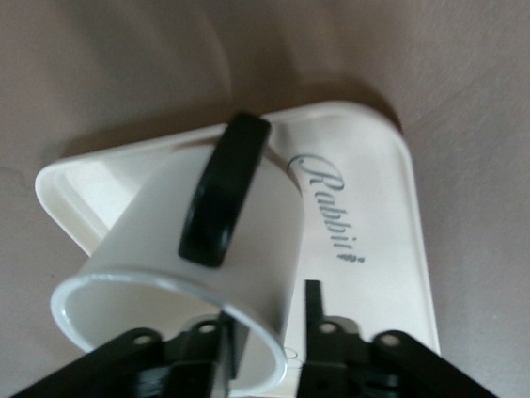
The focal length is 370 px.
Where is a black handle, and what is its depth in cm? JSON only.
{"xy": [222, 190], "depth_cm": 11.5}
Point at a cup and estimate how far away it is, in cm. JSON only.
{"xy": [136, 282], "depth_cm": 11.4}
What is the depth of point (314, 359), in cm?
9.8
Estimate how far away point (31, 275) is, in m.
0.304
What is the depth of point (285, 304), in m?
0.142
